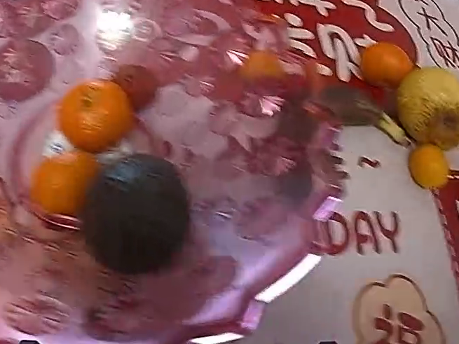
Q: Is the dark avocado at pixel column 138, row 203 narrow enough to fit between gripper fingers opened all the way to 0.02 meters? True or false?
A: False
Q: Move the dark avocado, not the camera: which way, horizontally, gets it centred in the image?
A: right
